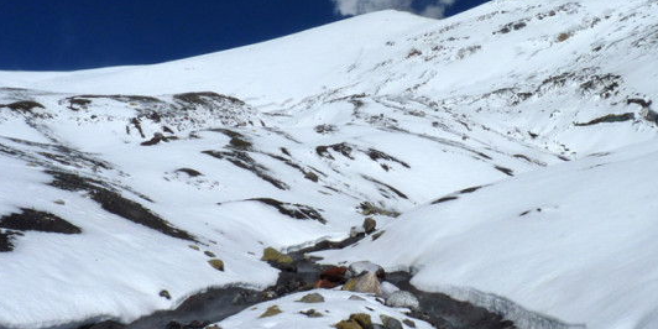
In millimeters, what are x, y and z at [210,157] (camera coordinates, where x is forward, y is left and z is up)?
(29802, 6385, 380)

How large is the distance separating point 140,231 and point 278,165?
16.3 m

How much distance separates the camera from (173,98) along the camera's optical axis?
57.5m

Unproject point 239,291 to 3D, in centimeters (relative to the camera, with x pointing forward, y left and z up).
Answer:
(1474, 239, -343)

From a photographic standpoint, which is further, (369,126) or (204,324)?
(369,126)

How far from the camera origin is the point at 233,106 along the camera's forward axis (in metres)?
60.5

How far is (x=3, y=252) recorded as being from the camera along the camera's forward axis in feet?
39.3

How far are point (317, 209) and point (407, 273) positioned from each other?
11363mm

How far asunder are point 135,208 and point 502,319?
13.4 metres

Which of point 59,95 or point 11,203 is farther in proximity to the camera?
point 59,95

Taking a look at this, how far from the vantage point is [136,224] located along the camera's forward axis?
17.2m

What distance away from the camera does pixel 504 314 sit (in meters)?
10.3

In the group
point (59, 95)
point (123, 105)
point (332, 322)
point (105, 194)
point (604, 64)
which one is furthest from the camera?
point (604, 64)

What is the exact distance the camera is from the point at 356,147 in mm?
39496

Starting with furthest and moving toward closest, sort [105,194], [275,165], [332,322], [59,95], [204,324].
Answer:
[59,95]
[275,165]
[105,194]
[204,324]
[332,322]

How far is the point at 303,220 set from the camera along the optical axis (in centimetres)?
2335

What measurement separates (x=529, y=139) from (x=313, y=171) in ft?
117

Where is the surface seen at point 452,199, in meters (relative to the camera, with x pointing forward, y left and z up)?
(18.85, -4.46, -1.27)

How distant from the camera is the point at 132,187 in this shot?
2256cm

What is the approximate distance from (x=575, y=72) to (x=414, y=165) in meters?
44.5

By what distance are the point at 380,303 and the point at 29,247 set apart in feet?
26.1

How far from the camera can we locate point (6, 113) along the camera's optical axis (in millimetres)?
39422

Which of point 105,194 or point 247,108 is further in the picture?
point 247,108
